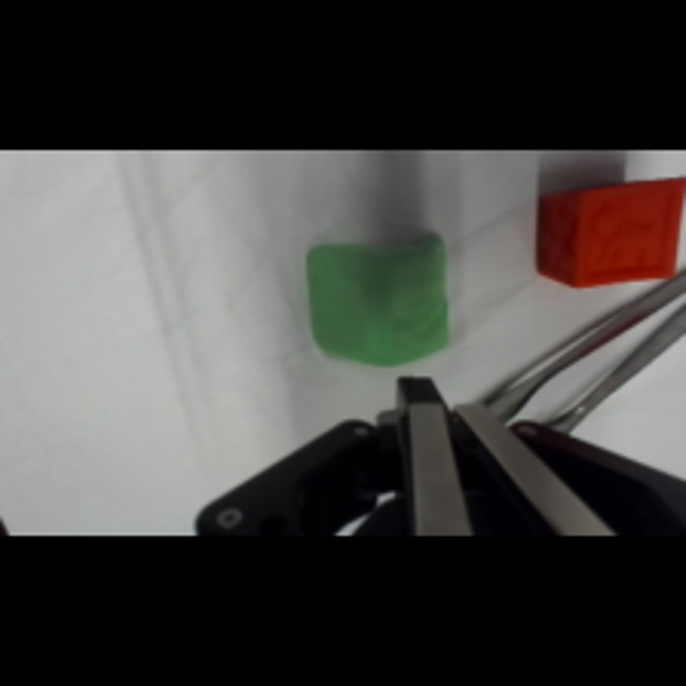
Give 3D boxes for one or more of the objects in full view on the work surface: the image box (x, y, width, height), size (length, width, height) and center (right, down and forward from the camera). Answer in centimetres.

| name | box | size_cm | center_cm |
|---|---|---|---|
| green block | [306, 236, 144, 132] | [9.6, 7.8, 4.5] | [2.5, -2.8, 25.5] |

